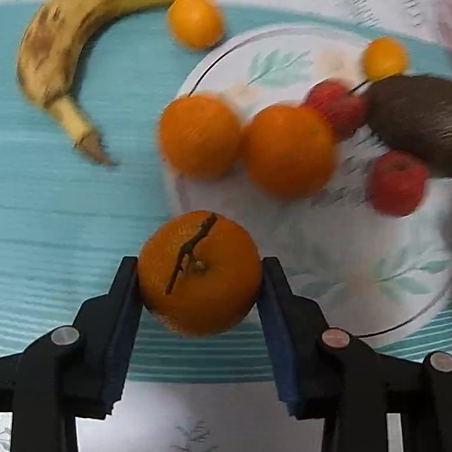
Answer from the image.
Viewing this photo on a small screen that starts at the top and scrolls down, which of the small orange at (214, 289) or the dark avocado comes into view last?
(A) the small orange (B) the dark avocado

(A) the small orange

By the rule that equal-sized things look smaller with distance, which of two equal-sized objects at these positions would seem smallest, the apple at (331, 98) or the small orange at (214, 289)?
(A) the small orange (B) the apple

(B) the apple

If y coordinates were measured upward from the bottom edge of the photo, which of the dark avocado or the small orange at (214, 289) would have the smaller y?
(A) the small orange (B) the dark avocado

(A) the small orange

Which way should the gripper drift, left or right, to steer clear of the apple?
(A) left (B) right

(A) left

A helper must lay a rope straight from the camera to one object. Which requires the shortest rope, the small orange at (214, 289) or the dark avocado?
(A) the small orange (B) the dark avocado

(A) the small orange

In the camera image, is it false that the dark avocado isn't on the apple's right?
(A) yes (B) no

(A) yes

